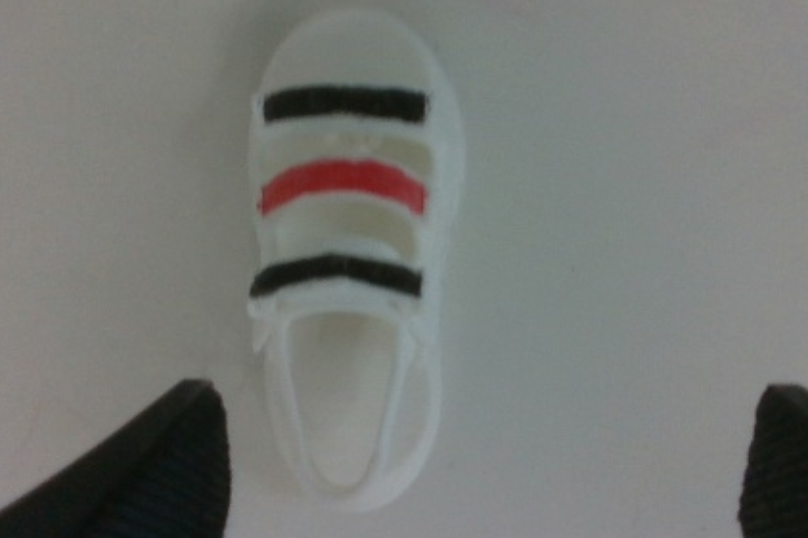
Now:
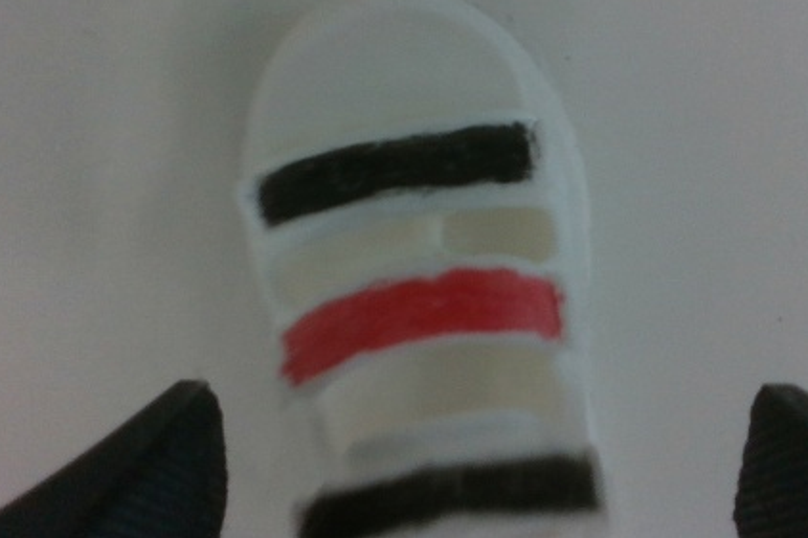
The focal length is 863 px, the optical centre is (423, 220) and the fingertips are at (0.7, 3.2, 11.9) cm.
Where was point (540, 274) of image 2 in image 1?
[418, 179]
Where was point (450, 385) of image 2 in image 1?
[353, 220]
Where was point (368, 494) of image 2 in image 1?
[293, 265]
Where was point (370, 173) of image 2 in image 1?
[331, 101]
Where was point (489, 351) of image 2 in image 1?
[379, 211]
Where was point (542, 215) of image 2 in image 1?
[426, 150]
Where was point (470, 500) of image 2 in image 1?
[350, 272]
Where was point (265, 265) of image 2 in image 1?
[258, 148]
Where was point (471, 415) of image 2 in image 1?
[361, 238]
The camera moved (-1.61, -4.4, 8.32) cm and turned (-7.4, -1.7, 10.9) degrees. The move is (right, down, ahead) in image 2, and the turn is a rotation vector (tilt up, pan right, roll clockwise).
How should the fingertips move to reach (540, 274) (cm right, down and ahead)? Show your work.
Same point in image 1: (418, 179)
Lens distortion: small
With the camera's turn undone = (418, 179) rotated by (7.4, 1.7, -10.9) degrees = (425, 66)
Parallax in y = 66 - 274 = -208 px
Pixels from centre = 66 - 220 = -154 px
Depth = (focal length × move down - pixels from centre × move ahead) / parallax = (863 × (-4.4) - (-154) × 8.32) / (-208) = (-3797.2 - (-1281.28)) / (-208) = -2515.92 / (-208) = 12.1 cm
Right of the camera = (x - centre x) × depth / focal length = (540 - 423) × 12.1 / 863 = 1.6 cm
Down from the camera = (y - centre y) × depth / focal length = (274 - 220) × 12.1 / 863 = 0.8 cm
Offset = (right, down, depth) - fingertips = (1.6, 0.8, 12.1) - (0.7, 3.2, 11.9) = (0.9, -2.4, 0.2) cm
Would the fingertips close on that exact spot? no
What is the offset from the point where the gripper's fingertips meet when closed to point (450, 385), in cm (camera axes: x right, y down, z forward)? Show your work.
Same point in image 1: (353, 220)
Lens distortion: small
With the camera's turn undone = (353, 220) rotated by (7.4, 1.7, -10.9) degrees = (369, 120)
Parallax in y = 120 - 385 = -265 px
Pixels from centre = 120 - 220 = -100 px
Depth = (focal length × move down - pixels from centre × move ahead) / parallax = (863 × (-4.4) - (-100) × 8.32) / (-265) = (-3797.2 - (-832)) / (-265) = -2965.2 / (-265) = 11.2 cm
Right of the camera = (x - centre x) × depth / focal length = (450 - 423) × 11.2 / 863 = 0.4 cm
Down from the camera = (y - centre y) × depth / focal length = (385 - 220) × 11.2 / 863 = 2.1 cm
Offset = (right, down, depth) - fingertips = (0.4, 2.1, 11.2) - (0.7, 3.2, 11.9) = (-0.3, -1.1, -0.7) cm
Would the fingertips close on that exact spot? maybe
